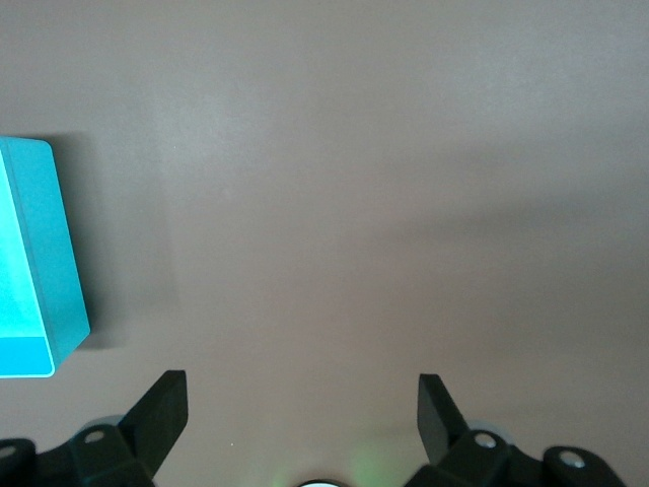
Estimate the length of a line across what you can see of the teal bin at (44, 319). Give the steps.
Actual span ≈ 31.9 cm
Opposite edges: (44, 142), (44, 376)
Apparent span = 376 - 142 = 234 px
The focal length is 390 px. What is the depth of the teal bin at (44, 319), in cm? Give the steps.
Depth = focal length · actual span / apparent span = 390 · 31.9 / 234 = 53.2 cm
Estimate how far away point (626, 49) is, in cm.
50.6
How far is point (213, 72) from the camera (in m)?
0.519
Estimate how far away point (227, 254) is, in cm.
58.6
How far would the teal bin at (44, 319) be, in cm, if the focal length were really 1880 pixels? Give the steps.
Depth = focal length · actual span / apparent span = 1880 · 31.9 / 234 = 256.3 cm
